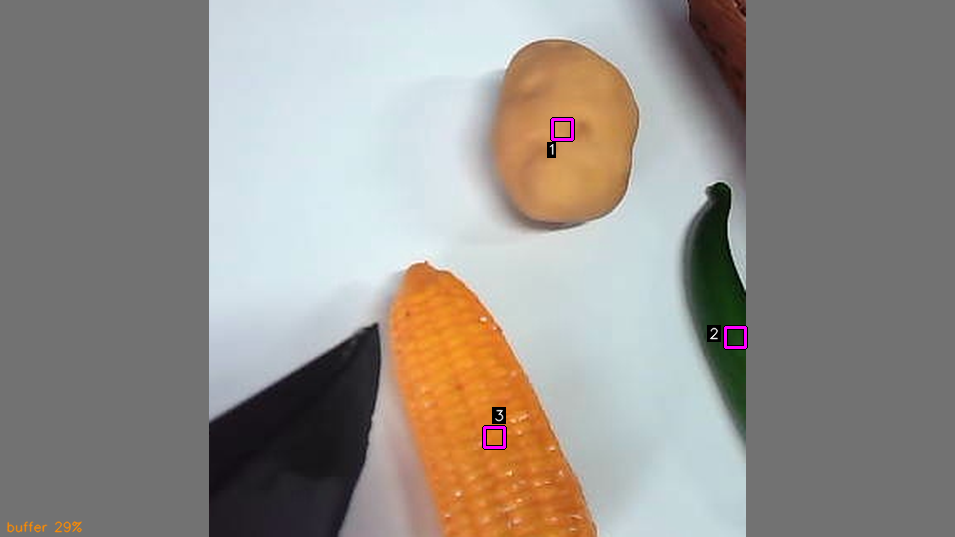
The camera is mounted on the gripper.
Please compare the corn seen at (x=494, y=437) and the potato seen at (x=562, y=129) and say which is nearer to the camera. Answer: corn
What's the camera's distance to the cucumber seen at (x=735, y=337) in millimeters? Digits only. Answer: 330
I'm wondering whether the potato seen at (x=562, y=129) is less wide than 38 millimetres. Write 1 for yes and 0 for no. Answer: 0
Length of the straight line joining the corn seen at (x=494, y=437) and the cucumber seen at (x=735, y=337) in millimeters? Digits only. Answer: 132
